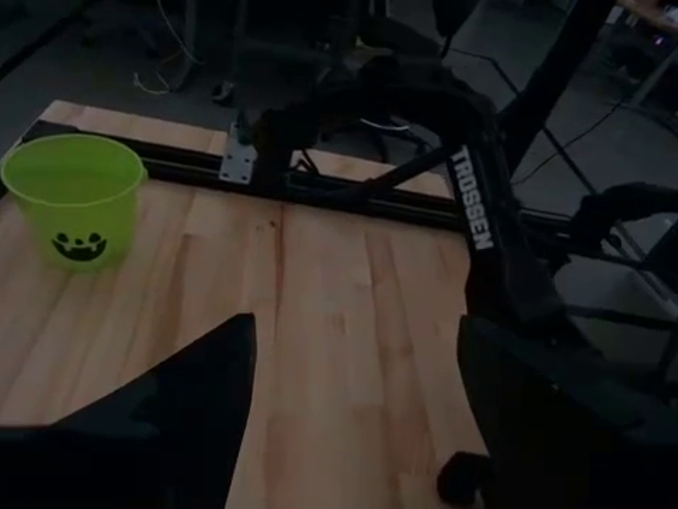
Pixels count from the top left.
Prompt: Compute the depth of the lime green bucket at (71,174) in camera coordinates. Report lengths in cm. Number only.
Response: 58.0

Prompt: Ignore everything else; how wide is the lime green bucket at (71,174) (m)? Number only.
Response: 0.141

